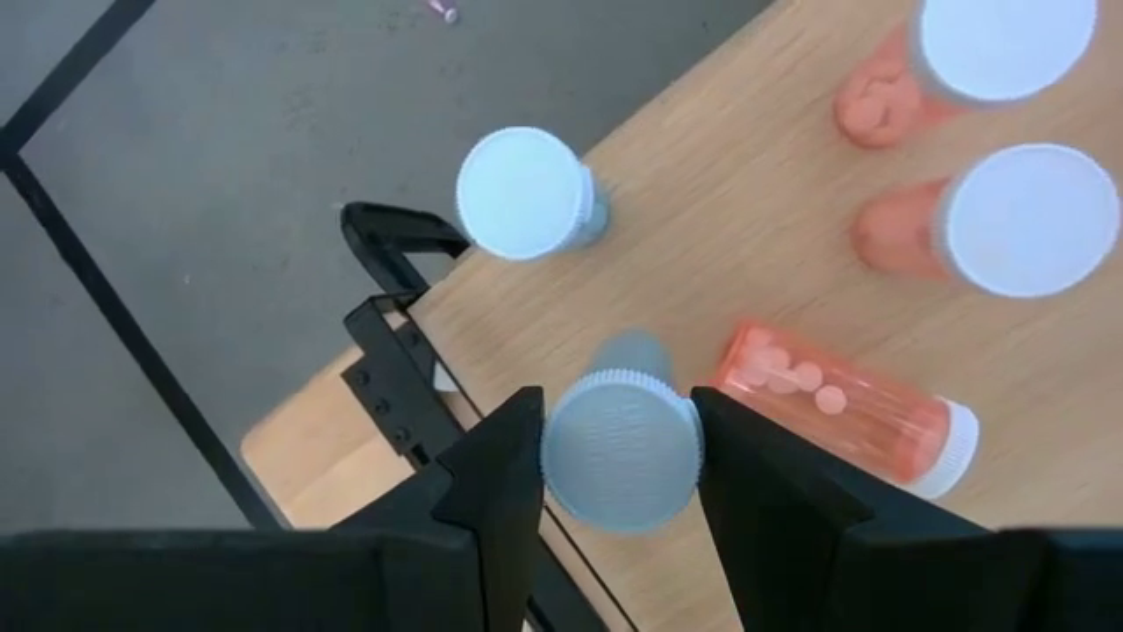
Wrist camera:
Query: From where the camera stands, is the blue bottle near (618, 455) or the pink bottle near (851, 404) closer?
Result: the blue bottle
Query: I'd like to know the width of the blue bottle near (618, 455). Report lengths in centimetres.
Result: 2.6 cm
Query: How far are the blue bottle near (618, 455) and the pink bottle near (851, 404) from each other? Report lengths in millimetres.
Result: 95 mm
